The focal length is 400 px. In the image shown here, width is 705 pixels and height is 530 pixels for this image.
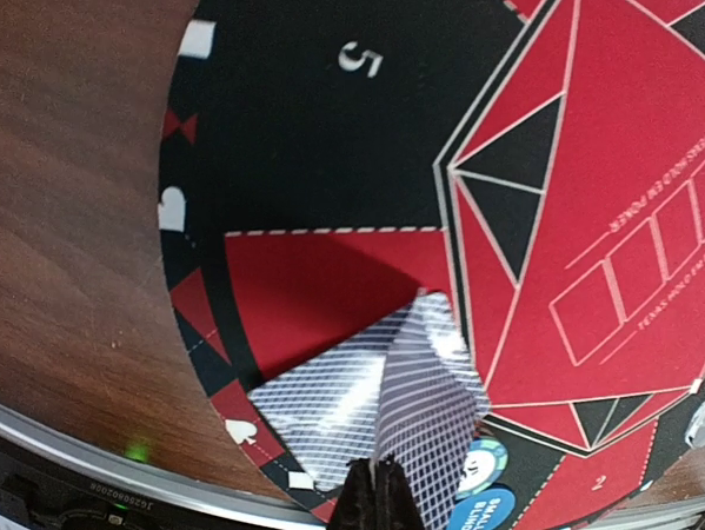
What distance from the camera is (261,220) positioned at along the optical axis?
13.1cm

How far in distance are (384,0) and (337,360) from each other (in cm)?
13.1

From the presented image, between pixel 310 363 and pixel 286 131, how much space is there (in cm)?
8.4

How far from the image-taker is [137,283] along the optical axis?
0.432ft

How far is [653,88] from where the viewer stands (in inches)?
5.35

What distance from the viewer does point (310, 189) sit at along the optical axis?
0.427 feet

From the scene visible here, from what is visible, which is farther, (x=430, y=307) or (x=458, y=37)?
(x=430, y=307)

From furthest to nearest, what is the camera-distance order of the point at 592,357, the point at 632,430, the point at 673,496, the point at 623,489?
1. the point at 673,496
2. the point at 623,489
3. the point at 632,430
4. the point at 592,357

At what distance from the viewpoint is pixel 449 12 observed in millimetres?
118

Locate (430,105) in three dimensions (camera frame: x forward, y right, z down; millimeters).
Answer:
(127, 26, -55)

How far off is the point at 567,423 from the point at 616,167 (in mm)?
139

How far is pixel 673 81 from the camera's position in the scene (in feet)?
0.447

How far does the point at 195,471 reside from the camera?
0.531 ft

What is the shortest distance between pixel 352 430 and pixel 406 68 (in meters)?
0.139

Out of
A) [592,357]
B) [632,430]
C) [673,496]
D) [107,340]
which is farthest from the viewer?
[673,496]

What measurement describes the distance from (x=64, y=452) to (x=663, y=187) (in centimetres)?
32.6

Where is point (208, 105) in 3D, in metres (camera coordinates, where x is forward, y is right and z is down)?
(0.117, -0.047, -0.052)

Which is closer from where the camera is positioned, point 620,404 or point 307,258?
point 307,258

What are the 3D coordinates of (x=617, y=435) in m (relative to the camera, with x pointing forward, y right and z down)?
(0.203, 0.173, 0.111)

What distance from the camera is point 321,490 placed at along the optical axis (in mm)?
171

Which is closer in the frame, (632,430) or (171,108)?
(171,108)

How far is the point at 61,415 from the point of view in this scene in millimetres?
143

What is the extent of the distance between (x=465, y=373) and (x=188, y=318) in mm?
114
